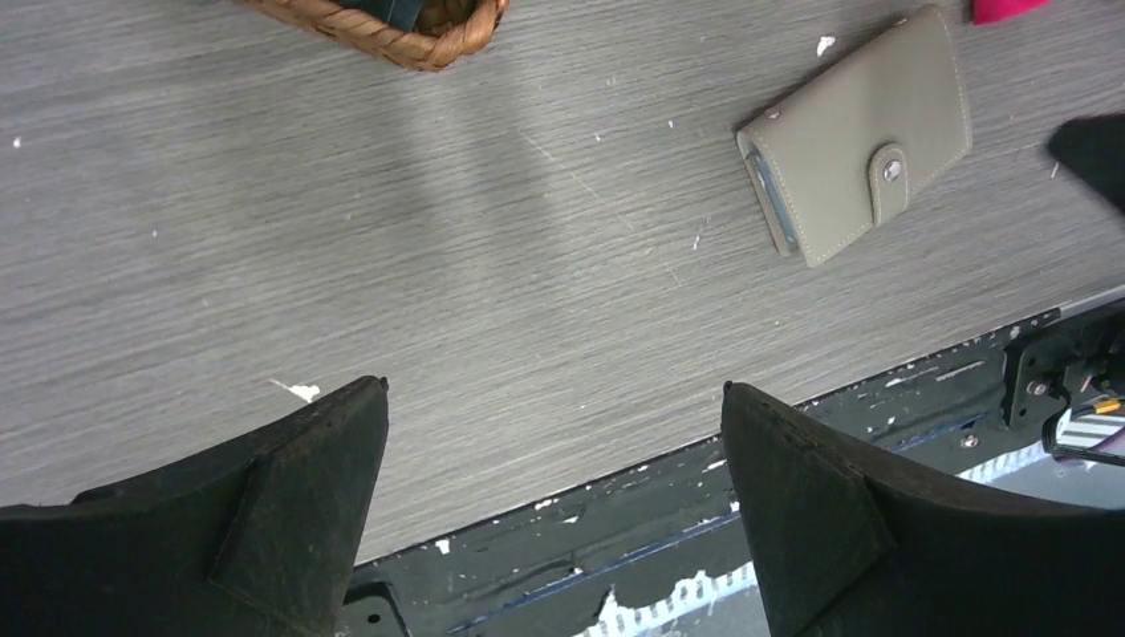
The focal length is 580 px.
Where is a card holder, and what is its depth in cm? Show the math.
Location: (865, 136)
Endpoints: (763, 207), (960, 77)
Apparent size = √((960 − 763)² + (207 − 77)²) = 236 px
Real size ≈ 10.7 cm
Depth = focal length × real size / apparent size = 580 × 10.7 / 236 = 26.3 cm
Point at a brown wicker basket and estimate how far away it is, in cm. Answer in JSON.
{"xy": [353, 32], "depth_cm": 13.9}
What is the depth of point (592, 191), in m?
0.25
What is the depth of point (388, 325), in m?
0.25
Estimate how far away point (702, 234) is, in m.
0.28
